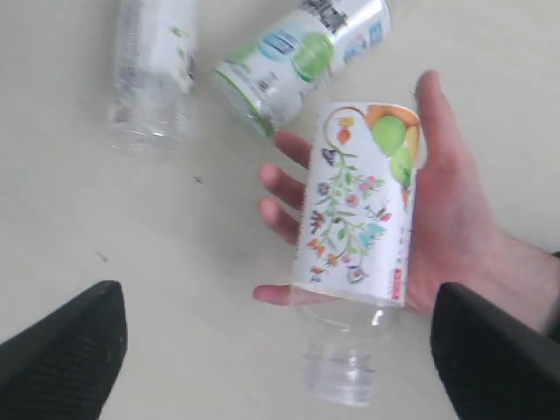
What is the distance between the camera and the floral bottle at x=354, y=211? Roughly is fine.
0.21m
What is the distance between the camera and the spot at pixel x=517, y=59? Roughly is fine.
0.38m
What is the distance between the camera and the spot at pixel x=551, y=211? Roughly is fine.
0.35m
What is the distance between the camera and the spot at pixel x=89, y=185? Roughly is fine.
0.40m
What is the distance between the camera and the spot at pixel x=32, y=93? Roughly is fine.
0.42m
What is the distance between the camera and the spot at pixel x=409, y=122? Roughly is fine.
0.22m
